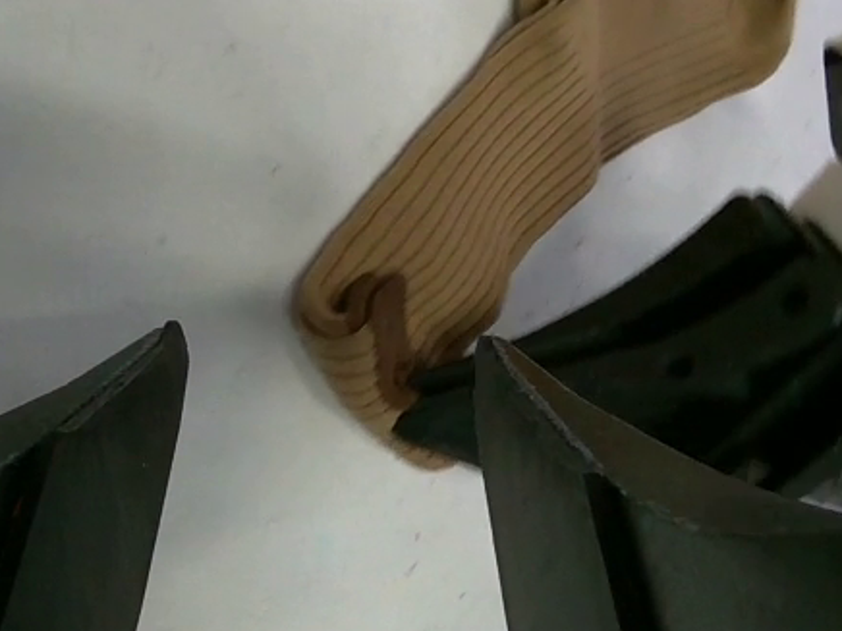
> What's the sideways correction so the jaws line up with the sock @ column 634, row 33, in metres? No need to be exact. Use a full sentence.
The lateral shift required before the jaws line up with the sock @ column 634, row 33 is 0.11m right.
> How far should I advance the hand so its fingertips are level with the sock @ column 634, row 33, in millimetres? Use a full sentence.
The fingertips would come level with the sock @ column 634, row 33 after a forward move of 163mm.
